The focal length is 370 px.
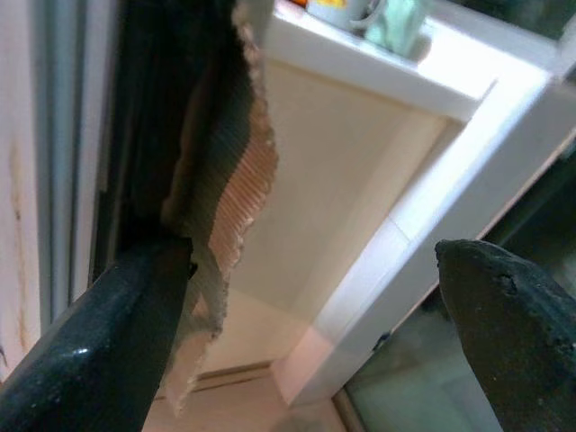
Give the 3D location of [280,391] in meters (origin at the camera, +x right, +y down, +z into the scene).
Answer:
(-0.021, 0.449, 0.910)

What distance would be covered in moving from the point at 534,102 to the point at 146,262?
21.82 inches

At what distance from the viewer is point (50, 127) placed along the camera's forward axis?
0.217 ft

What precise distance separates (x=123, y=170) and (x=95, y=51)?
0.023 meters

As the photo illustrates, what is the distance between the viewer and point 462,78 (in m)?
0.509

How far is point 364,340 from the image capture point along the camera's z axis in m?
0.811

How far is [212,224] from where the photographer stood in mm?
92

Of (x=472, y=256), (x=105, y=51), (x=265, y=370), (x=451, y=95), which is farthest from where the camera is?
(x=265, y=370)

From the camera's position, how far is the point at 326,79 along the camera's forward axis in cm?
38.9

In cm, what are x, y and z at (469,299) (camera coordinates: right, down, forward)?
(4.2, 2.1, 8.5)

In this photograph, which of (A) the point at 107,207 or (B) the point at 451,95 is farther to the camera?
(B) the point at 451,95

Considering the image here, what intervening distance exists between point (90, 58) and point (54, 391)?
53mm

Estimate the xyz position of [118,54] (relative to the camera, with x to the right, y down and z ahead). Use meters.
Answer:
(-0.029, -0.027, 0.062)

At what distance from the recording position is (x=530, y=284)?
0.230 feet

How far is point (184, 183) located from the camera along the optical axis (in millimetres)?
89

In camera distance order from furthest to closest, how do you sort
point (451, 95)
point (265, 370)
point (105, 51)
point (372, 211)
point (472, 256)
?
point (265, 370) → point (372, 211) → point (451, 95) → point (472, 256) → point (105, 51)

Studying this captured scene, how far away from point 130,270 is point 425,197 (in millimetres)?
562

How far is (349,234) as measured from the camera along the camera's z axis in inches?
25.26

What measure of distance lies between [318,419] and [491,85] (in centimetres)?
81.6

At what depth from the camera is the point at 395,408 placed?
955 mm

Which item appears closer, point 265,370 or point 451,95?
point 451,95

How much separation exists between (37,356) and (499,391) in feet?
0.281
